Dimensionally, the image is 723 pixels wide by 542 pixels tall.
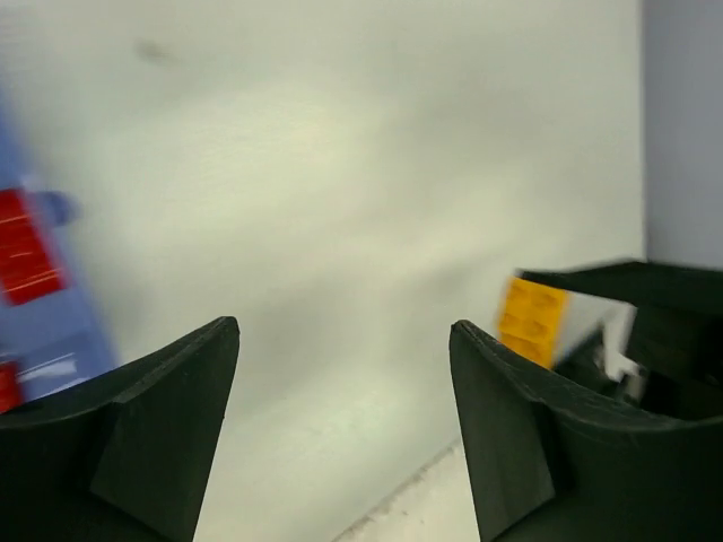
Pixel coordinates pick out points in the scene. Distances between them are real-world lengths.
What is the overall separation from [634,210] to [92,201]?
69.1 centimetres

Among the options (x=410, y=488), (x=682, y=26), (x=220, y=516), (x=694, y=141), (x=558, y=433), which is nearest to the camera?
(x=558, y=433)

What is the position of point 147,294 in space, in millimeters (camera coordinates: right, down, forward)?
(-139, 11, 291)

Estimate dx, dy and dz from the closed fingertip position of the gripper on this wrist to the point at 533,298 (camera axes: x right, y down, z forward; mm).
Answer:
(101, -6, 90)

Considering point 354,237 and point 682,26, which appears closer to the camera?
point 354,237

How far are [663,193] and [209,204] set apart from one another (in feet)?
2.239

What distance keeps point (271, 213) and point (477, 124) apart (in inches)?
9.25

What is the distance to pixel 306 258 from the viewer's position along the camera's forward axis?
35.4 cm

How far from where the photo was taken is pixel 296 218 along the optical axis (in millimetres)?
343

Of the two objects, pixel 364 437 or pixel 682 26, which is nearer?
pixel 364 437

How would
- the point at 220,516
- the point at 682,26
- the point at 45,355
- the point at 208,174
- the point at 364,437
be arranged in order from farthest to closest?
the point at 682,26 > the point at 364,437 > the point at 220,516 > the point at 208,174 > the point at 45,355

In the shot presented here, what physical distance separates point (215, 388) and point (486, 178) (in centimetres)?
39.6

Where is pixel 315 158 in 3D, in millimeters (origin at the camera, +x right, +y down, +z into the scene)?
(-32, -93, 343)

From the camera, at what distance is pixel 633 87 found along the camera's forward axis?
59.0 cm

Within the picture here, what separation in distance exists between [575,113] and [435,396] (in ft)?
1.227

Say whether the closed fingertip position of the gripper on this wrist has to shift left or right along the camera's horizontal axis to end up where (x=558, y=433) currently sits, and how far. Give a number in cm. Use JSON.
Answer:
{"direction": "right", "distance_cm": 3.7}

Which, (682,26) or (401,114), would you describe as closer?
(401,114)

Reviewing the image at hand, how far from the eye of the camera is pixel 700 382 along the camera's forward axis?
219 mm

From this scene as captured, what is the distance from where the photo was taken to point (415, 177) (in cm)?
40.3

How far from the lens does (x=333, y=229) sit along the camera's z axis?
0.364 m

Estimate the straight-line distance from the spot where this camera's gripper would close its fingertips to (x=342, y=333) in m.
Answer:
0.240

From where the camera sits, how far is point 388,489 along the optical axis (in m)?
0.454

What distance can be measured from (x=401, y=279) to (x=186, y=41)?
0.254 meters

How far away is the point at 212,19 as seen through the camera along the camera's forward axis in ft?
0.930

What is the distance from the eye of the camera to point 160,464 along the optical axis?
0.092 meters

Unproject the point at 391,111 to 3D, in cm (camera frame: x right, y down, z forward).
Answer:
(2.9, -14.2, 37.5)

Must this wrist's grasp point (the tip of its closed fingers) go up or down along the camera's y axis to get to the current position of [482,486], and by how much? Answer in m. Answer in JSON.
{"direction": "down", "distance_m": 0.035}
